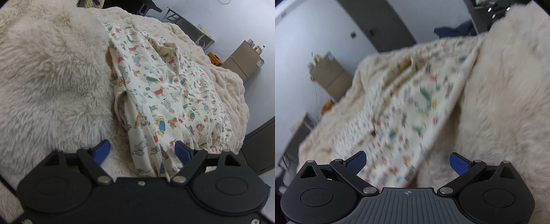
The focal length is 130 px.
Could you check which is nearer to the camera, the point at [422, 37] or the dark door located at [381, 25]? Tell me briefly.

Should be the dark door located at [381, 25].

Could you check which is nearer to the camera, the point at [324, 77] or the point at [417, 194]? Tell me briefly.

Should be the point at [417, 194].

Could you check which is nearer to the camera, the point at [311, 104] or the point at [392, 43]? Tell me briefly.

Should be the point at [311, 104].

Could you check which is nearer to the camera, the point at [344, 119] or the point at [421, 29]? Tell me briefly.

Should be the point at [344, 119].

